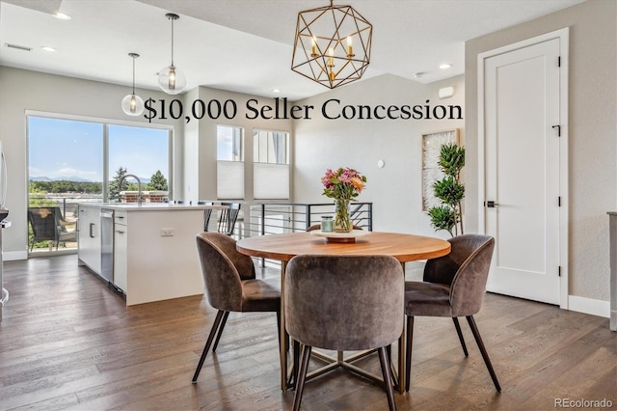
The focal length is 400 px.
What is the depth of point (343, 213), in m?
2.35
